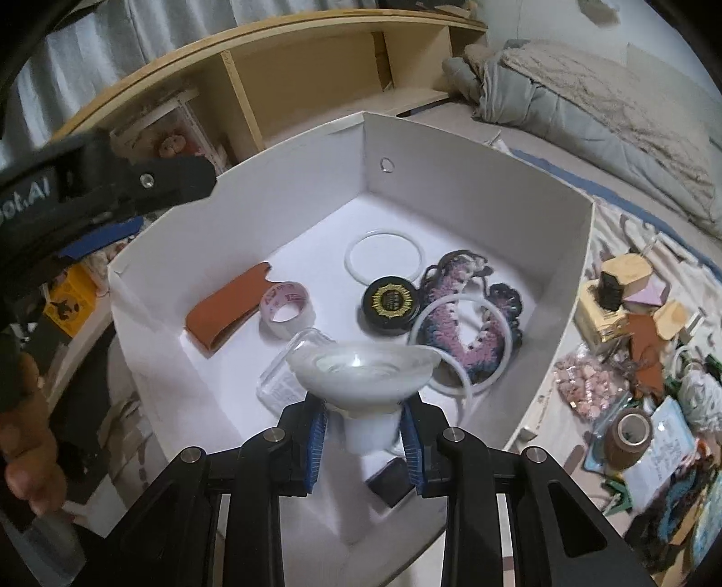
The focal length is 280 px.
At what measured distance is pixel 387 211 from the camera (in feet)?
1.07

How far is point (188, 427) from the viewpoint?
11.4 cm

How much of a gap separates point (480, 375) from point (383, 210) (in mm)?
220

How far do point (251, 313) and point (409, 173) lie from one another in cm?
22.3

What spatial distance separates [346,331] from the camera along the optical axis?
234 millimetres

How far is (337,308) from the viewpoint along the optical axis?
9.79 inches

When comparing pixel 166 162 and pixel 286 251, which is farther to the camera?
pixel 286 251

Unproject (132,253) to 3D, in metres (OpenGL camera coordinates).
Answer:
(-0.180, 0.035, -0.165)

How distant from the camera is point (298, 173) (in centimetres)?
26.1

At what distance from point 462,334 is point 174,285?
0.25 meters

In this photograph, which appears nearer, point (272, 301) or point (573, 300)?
point (573, 300)

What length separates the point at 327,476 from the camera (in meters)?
0.17

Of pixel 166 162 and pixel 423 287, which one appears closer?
pixel 166 162

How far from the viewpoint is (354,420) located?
87 millimetres

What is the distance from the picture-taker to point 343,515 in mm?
147

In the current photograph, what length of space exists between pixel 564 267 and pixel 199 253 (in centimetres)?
31.0

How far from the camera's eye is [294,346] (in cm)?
22.5

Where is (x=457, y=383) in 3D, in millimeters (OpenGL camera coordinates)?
(73, -67, -194)

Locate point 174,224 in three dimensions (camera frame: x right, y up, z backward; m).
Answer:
(-0.151, 0.059, -0.187)

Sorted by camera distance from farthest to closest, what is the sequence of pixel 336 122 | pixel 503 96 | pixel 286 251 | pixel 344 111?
pixel 344 111
pixel 503 96
pixel 286 251
pixel 336 122

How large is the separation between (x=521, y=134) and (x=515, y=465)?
718 mm

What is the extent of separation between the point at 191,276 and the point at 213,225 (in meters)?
0.05

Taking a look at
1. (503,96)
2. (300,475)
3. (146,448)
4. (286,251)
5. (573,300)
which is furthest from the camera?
(503,96)
